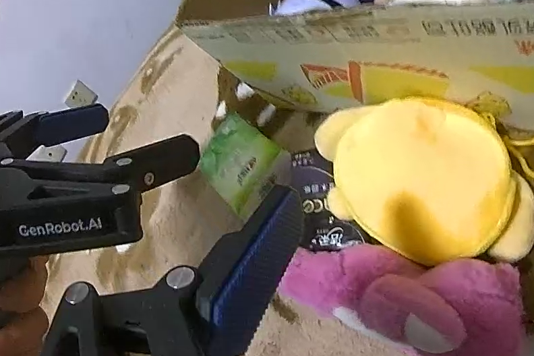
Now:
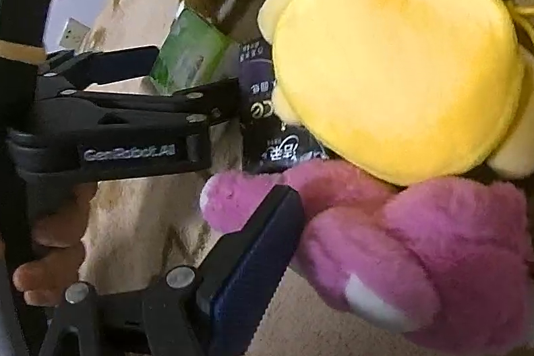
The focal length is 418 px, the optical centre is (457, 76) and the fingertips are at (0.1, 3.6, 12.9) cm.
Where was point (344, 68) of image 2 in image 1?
[391, 182]
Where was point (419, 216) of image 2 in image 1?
[449, 279]
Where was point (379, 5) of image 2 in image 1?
[415, 137]
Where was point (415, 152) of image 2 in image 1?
[438, 241]
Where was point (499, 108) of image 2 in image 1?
[498, 213]
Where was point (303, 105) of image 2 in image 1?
[359, 206]
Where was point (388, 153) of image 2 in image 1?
[419, 241]
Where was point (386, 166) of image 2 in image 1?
[417, 251]
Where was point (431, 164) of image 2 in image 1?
[449, 251]
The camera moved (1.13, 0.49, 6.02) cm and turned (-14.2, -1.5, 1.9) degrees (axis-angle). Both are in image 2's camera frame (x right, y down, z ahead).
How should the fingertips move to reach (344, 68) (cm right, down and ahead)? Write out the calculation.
In image 1: (391, 182)
Lens distortion: small
Corrected for the turn = (391, 182) rotated by (14.2, 1.5, -1.9) degrees = (406, 78)
Parallax in x = 406 − 344 = 62 px
Pixels from centre = 406 − 457 = -51 px
Depth = (focal length × move right − pixels from centre × move ahead) ÷ parallax = (418 × 1.13 − (-51) × 6.02) ÷ 62 = (472.34 − (-307.02)) ÷ 62 = 779.36 ÷ 62 = 12.6 cm
Right of the camera = (x − centre x) × depth ÷ focal length = (344 − 457) × 12.6 ÷ 418 = -3.4 cm
Down from the camera = (y − centre y) × depth ÷ focal length = (68 − 76) × 12.6 ÷ 418 = -0.2 cm
Offset = (right, down, depth) − fingertips = (-3.4, -0.2, 12.6) − (0.1, 3.6, 12.9) = (-3.5, -3.8, -0.3) cm
Is that point where the fingertips would close? no
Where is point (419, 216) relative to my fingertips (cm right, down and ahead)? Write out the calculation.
In image 1: (449, 279)
Lens distortion: too large to triangulate
Estimated depth ≈ 10.4 cm
Right of the camera = (x − centre x) × depth ÷ focal length = (419 − 457) × 10.4 ÷ 418 = -0.9 cm
Down from the camera = (y − centre y) × depth ÷ focal length = (216 − 76) × 10.4 ÷ 418 = 3.5 cm
Offset = (right, down, depth) − fingertips = (-0.9, 3.5, 10.4) − (0.1, 3.6, 12.9) = (-1.0, -0.1, -2.5) cm
Is that point where the fingertips would close? yes
